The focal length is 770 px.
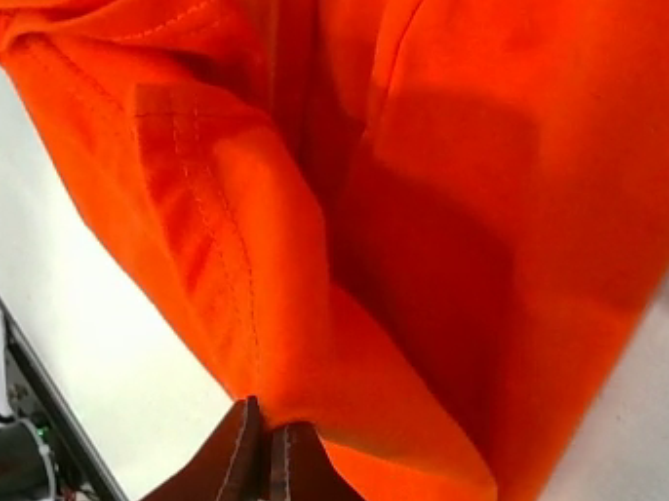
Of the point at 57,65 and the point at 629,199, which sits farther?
the point at 57,65

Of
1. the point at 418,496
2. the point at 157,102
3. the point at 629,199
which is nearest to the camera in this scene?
the point at 629,199

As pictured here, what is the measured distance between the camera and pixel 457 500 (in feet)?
0.659

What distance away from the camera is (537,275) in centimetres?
18.6

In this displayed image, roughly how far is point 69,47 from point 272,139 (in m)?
0.067

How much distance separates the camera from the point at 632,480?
0.184m

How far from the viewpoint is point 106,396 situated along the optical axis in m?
0.465

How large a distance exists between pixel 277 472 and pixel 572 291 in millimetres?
103

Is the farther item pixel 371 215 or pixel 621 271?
pixel 371 215

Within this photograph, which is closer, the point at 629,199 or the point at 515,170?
the point at 629,199

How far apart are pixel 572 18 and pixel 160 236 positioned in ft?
0.325

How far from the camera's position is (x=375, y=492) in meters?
0.217

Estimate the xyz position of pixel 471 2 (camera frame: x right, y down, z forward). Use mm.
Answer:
(31, -55, 180)

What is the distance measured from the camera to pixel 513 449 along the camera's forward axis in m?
0.203

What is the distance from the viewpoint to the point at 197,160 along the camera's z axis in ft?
0.597

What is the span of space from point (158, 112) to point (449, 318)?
0.310 feet

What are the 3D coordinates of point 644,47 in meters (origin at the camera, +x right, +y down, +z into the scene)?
(0.059, -0.038, 0.153)

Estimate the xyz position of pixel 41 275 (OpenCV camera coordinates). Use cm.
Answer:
(-19.8, 1.7, 51.0)

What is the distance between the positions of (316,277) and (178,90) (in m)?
0.060

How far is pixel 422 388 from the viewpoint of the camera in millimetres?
179

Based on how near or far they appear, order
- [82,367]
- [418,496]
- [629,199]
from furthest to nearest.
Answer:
[82,367]
[418,496]
[629,199]

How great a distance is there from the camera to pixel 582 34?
6.41 inches

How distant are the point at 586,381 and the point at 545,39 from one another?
79 millimetres
